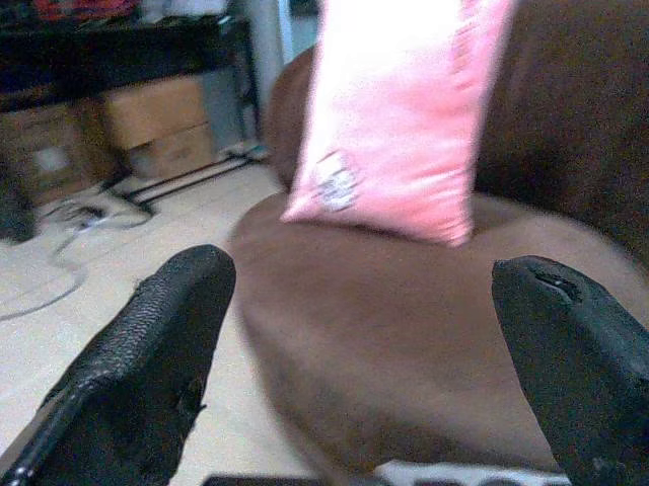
front-most of the pink pillow located at (401, 112), pixel (437, 385) ... Pixel (437, 385)
farthest of pixel (559, 449) and pixel (347, 435) ... Pixel (347, 435)
sensor-to-pixel (394, 33) distance ... 54.5 centimetres
distance from camera to pixel (313, 471) ... 71.2 centimetres
pixel (100, 354) distance from viewpoint ... 5.9 centimetres
range to pixel (592, 446) ... 6.6 centimetres
